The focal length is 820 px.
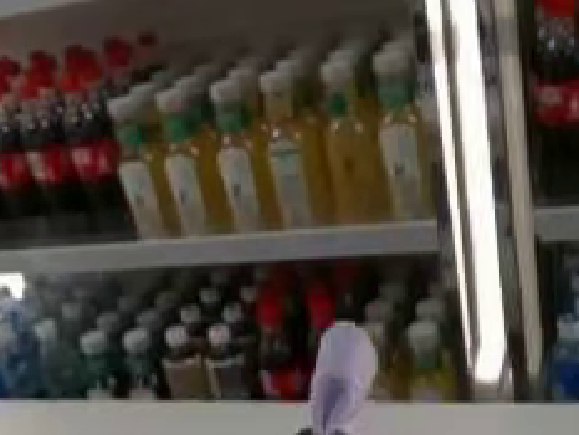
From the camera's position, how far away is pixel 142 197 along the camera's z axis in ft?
3.672

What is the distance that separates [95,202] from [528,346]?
2.019ft

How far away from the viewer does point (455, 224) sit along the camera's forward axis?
870 mm

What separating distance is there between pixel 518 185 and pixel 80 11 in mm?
850

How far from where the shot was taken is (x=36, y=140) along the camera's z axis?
1.144 metres

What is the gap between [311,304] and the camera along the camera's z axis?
1.108 meters

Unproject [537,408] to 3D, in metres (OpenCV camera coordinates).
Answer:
(0.138, 0.106, 0.441)

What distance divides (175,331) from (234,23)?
0.510 metres

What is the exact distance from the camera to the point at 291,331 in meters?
1.117

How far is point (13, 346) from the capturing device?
126.3cm

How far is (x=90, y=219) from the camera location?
1176 millimetres

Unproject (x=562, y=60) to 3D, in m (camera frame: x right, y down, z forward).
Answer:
(0.298, -0.169, 0.892)

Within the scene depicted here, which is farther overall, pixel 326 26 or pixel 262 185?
pixel 326 26

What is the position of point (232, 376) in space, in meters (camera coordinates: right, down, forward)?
(-0.079, 0.222, 1.123)

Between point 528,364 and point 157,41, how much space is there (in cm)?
75.1

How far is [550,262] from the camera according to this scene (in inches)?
43.15

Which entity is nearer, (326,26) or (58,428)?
(58,428)

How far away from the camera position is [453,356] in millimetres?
973

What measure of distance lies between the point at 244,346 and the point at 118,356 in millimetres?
218

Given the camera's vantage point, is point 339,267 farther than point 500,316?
Yes

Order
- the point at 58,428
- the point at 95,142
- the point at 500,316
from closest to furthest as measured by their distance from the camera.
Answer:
the point at 58,428 < the point at 500,316 < the point at 95,142

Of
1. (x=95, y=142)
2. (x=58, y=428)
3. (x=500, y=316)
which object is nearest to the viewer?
(x=58, y=428)

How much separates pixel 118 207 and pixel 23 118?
0.579 ft
